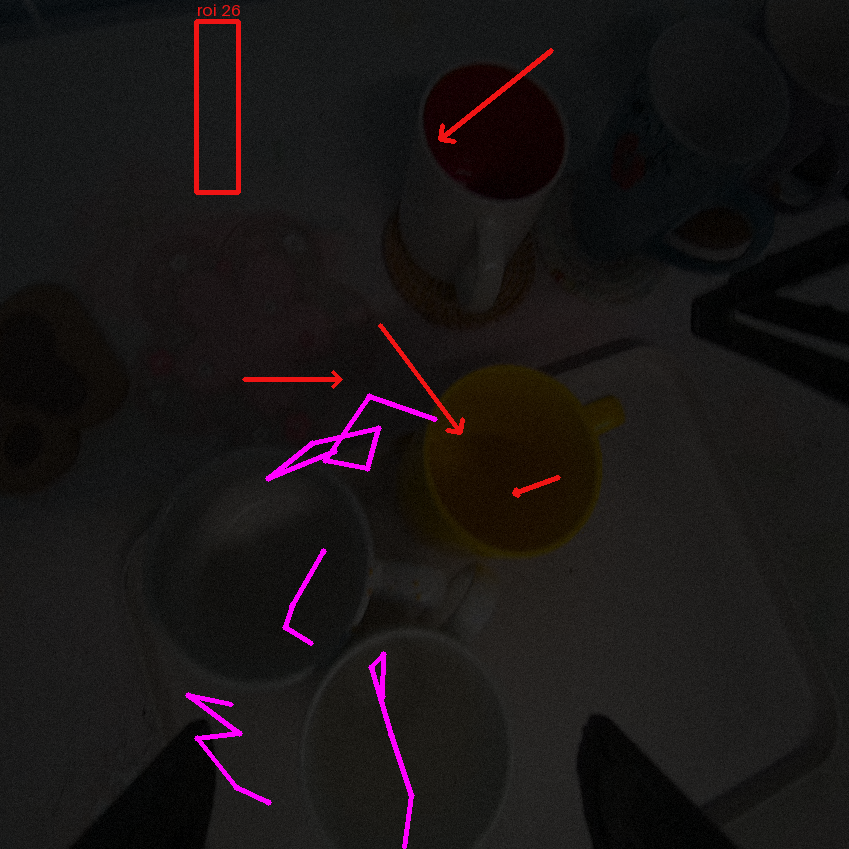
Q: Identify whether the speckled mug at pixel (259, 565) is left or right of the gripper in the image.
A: Left
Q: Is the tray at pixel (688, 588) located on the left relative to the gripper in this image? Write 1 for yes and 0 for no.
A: 0
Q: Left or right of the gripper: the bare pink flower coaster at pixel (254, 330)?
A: Left
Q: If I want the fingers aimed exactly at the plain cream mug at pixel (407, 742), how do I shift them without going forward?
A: Right: 0.005 m, down: 0.153 m
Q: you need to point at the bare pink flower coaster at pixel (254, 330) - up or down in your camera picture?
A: Up
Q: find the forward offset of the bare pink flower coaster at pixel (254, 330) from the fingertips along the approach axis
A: Roughly 0.240 m
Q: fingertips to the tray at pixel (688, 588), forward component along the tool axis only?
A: Roughly 0.176 m
